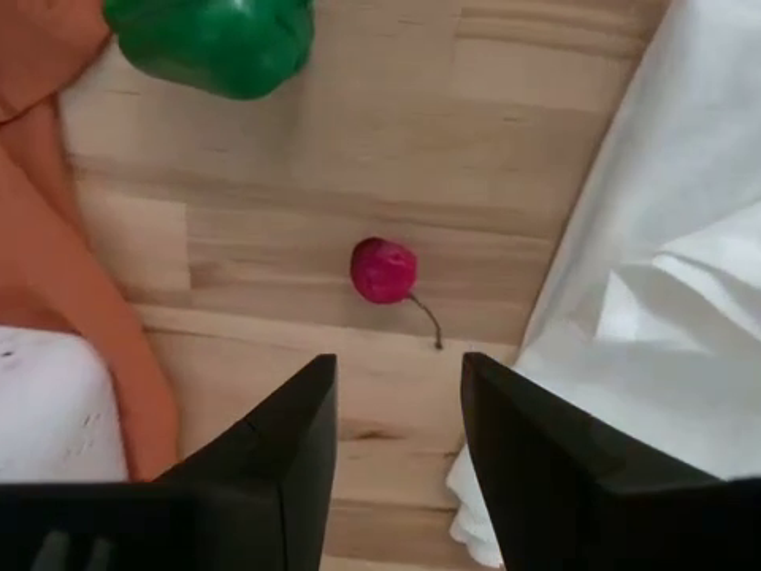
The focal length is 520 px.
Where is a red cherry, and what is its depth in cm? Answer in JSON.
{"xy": [384, 262], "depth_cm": 17.5}
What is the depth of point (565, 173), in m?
0.173
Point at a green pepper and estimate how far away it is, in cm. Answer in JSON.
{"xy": [225, 46], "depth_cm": 12.6}
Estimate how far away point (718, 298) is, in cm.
14.7
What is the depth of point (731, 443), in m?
0.198
